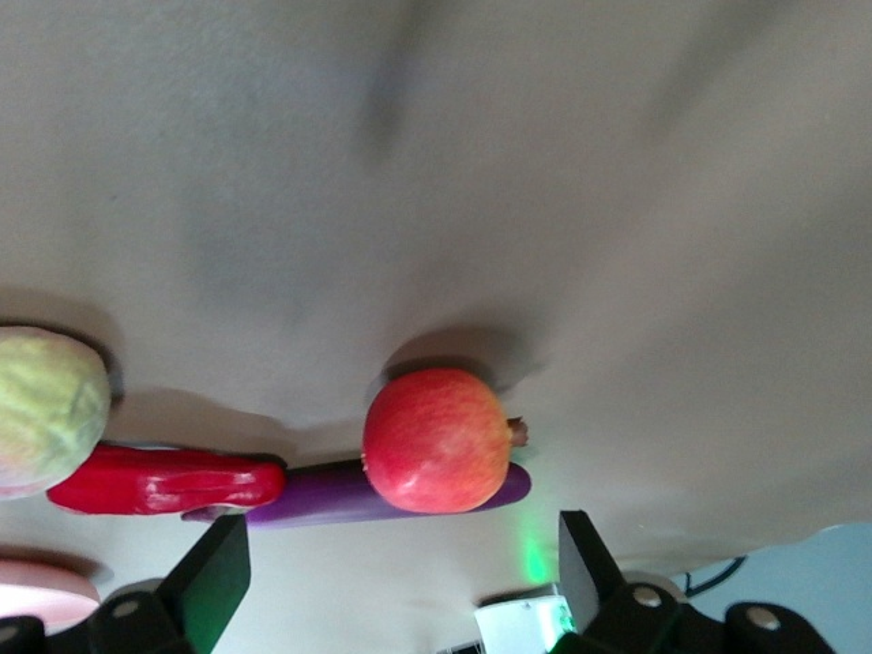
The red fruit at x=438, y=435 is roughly 73 mm across.
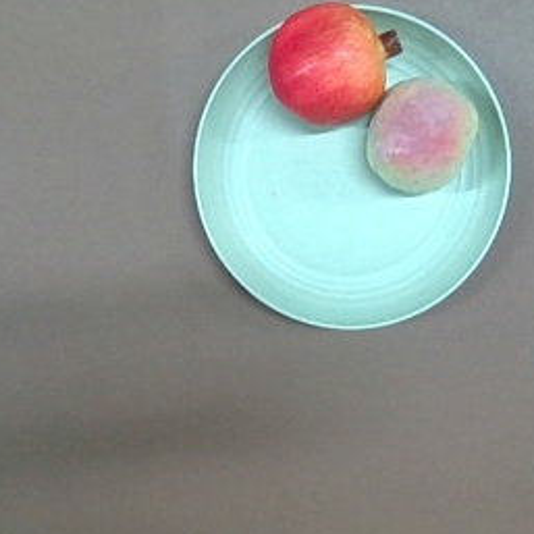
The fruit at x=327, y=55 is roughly 77 mm across.
